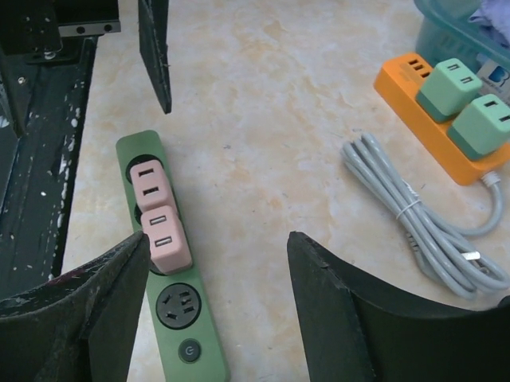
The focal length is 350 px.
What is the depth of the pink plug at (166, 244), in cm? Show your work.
Actual size ~ 5.3 cm
Edge pixels: (156, 208), (175, 272)
Size in the image = sqrt((175 - 156)**2 + (272 - 208)**2) = 67 px
Depth = focal length * actual size / size in the image = 350 * 5.3 / 67 = 27.7 cm
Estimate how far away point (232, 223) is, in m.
0.338
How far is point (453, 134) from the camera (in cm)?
32.9
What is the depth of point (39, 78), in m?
0.437
